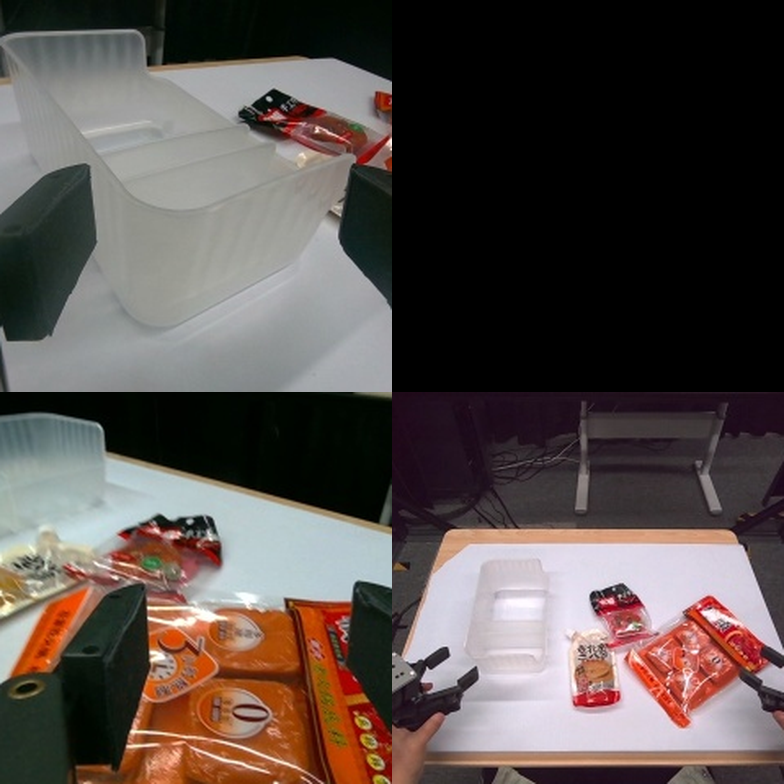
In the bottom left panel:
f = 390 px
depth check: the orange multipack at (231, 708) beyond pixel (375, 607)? Yes
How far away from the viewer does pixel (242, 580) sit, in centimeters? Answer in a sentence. Looking through the camera, pixel (242, 580) is about 34.9 centimeters away.
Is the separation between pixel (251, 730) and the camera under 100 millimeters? No
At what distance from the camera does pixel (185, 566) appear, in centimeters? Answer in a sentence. Along the camera's viewing axis, pixel (185, 566) is 34.8 centimeters out.
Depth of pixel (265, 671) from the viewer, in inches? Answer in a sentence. Pixel (265, 671) sits 8.9 inches from the camera.
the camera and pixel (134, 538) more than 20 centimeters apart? Yes
